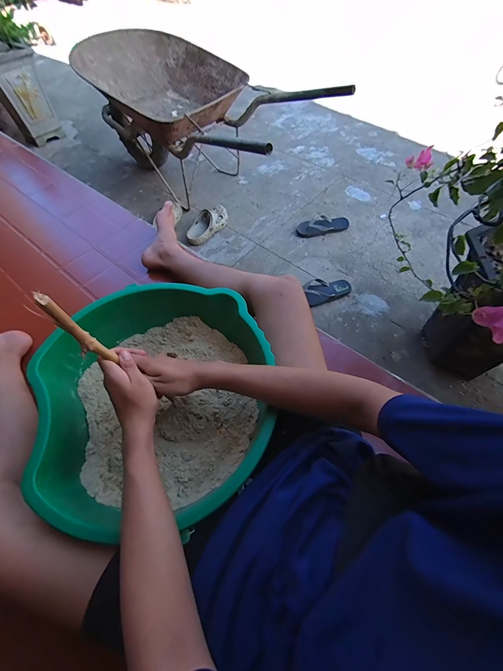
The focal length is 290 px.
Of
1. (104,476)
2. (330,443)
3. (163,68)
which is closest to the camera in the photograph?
(330,443)

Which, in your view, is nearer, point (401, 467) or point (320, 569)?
point (320, 569)

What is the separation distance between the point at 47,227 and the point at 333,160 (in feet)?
5.219

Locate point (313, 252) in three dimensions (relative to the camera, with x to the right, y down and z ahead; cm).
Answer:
(29.1, -38.8, 134.0)

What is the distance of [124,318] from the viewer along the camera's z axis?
648 mm

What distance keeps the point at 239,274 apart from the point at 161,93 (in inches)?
56.45

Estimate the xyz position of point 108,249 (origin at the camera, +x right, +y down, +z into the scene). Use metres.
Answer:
(-0.503, -0.303, 1.006)

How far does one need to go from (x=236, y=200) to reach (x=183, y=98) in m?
0.567

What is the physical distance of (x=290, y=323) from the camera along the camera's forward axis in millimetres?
585

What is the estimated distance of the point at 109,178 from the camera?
70.24 inches

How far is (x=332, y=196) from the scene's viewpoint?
157.3 centimetres

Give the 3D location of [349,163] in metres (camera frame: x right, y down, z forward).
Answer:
(0.596, -1.042, 1.733)

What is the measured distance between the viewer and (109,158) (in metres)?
1.906

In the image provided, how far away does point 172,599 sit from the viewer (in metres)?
0.306

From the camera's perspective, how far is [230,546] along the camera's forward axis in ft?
1.274

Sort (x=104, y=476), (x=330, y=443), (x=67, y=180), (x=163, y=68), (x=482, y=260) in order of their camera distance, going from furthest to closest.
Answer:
1. (x=163, y=68)
2. (x=67, y=180)
3. (x=482, y=260)
4. (x=104, y=476)
5. (x=330, y=443)

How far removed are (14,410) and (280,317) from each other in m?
0.600

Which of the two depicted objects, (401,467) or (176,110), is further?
(176,110)

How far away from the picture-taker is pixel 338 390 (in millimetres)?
411

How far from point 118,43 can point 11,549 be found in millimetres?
2001

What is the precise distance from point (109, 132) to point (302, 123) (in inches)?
59.27

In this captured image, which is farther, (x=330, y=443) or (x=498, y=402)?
(x=498, y=402)

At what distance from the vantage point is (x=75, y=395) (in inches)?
23.22
